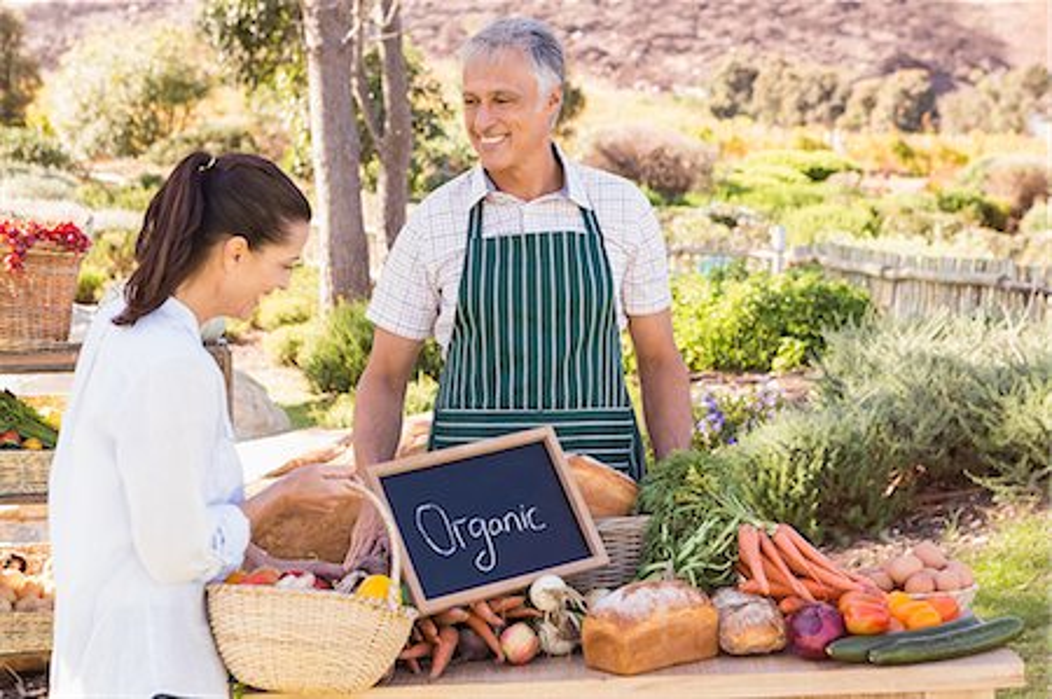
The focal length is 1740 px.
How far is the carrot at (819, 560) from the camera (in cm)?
311.7
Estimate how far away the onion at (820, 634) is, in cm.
298.2
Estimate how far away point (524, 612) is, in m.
3.04
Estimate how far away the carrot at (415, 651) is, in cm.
297.2
